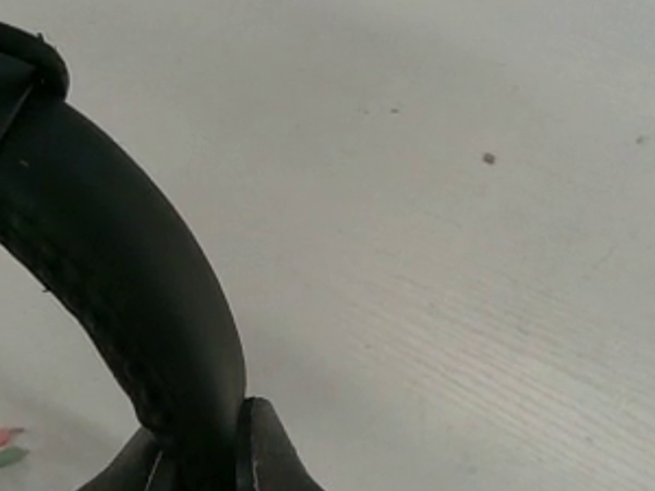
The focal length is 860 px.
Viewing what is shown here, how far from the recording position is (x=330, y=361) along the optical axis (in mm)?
446

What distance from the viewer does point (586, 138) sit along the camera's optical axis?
450mm

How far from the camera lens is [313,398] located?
1.454 ft

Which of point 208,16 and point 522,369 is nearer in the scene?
point 522,369

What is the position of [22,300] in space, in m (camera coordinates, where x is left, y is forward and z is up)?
(0.176, 0.480, -0.031)

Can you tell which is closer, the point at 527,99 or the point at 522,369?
the point at 522,369

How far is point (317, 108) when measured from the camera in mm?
476

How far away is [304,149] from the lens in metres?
0.472

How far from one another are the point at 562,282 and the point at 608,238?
1.22 inches

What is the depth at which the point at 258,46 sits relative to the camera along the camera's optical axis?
1.602ft

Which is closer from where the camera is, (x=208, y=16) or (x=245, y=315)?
(x=245, y=315)

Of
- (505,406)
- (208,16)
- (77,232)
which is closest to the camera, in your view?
(77,232)

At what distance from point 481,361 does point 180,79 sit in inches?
9.03

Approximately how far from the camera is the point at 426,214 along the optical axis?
1.490ft

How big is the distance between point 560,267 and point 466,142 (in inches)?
3.17

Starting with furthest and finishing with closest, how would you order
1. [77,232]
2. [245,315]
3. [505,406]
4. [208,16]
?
[208,16]
[245,315]
[505,406]
[77,232]

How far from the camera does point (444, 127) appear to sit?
46.2 centimetres

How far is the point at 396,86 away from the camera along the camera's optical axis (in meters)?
0.471

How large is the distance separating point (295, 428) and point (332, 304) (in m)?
0.068

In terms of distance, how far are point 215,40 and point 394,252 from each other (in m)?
0.160

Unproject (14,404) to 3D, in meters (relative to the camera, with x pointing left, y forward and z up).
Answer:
(0.178, 0.467, -0.090)

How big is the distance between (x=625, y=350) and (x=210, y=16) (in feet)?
0.945

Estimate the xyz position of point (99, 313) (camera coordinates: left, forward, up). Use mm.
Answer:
(26, 96, -8)
